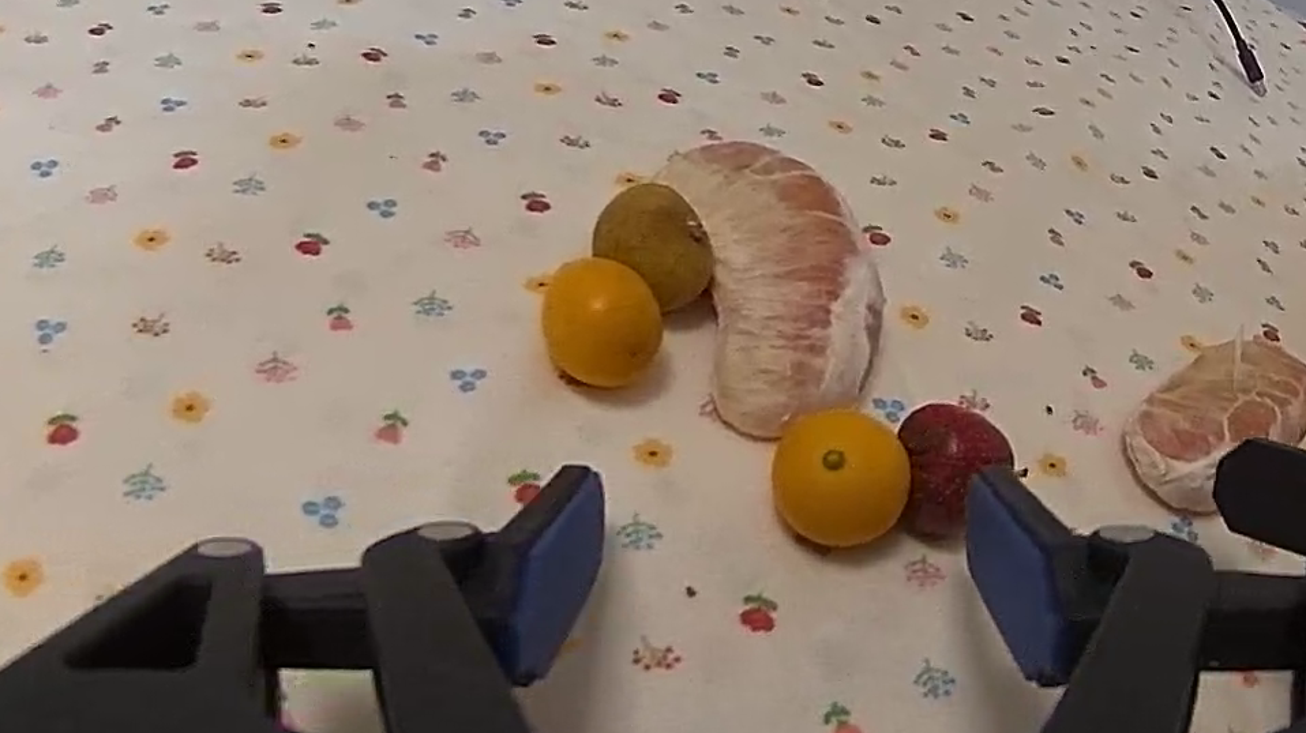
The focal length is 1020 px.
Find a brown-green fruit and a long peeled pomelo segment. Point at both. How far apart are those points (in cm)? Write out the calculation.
Brown-green fruit: at (653, 247), depth ≈ 21.1 cm
Long peeled pomelo segment: at (790, 285), depth ≈ 21.9 cm
Difference in the image plane ≈ 3.0 cm
Depth difference = 21.9 - 21.1 = 0.8 cm
Total distance = √(difference in the image plane² + depth difference²) = √(3.0² + 0.8²) = 3.1 cm
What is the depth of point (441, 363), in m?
0.192
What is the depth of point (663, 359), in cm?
21.2
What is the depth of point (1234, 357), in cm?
23.9
